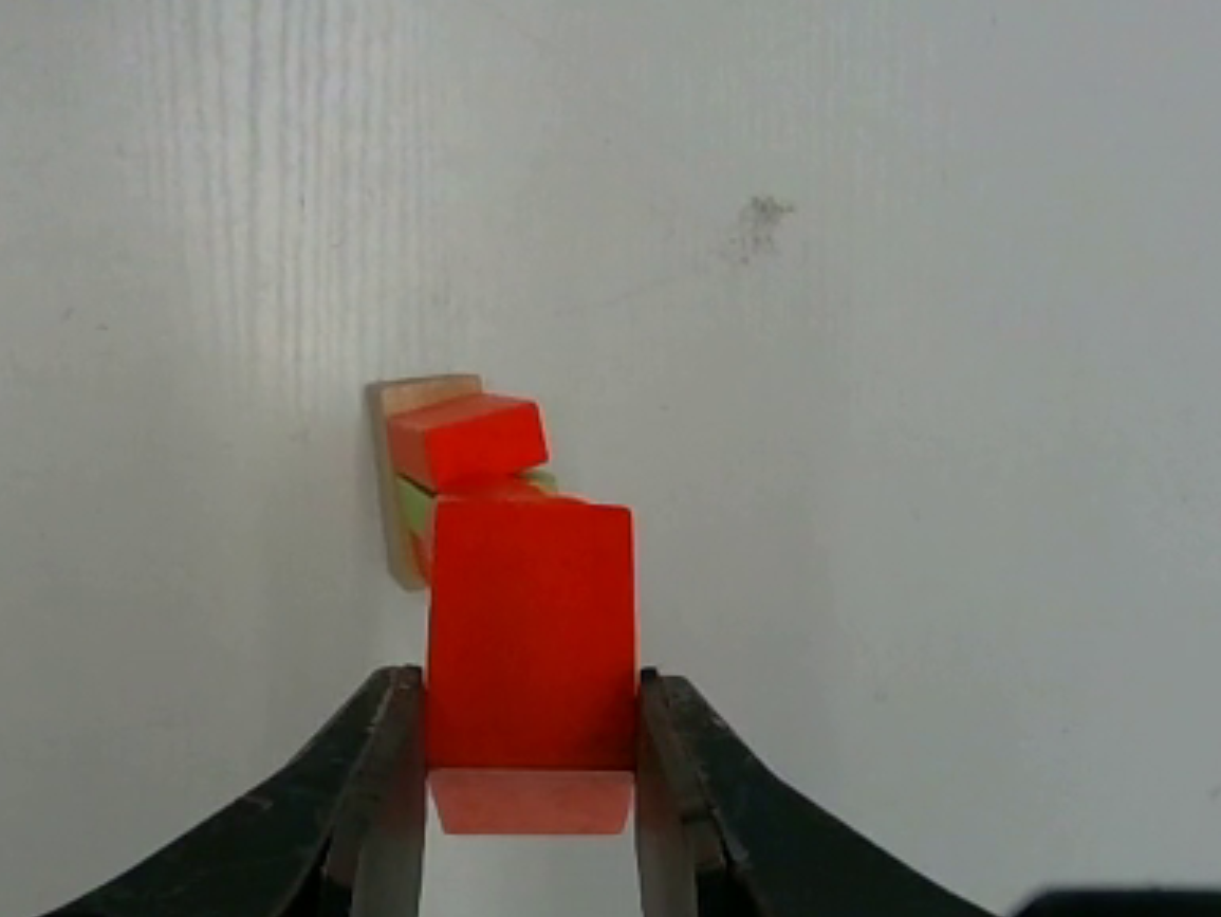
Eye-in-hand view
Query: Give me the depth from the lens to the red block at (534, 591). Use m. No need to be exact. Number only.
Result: 0.15
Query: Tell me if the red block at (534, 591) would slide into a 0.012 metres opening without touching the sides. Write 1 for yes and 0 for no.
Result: 0
